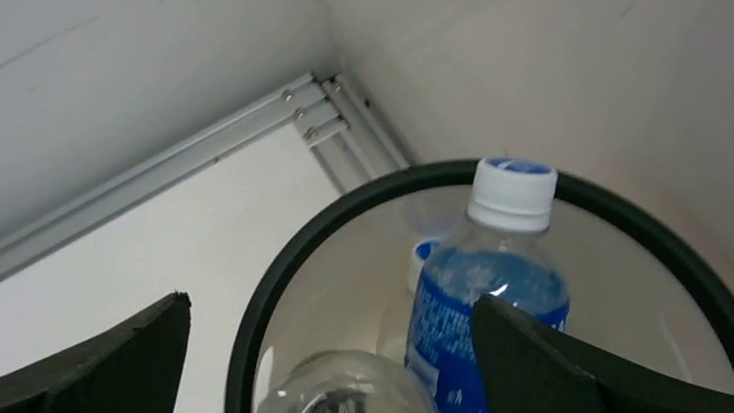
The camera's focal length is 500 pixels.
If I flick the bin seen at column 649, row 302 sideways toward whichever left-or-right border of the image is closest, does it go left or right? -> right
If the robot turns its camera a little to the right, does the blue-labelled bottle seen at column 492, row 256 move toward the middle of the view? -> yes
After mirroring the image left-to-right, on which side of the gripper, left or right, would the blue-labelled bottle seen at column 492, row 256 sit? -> left
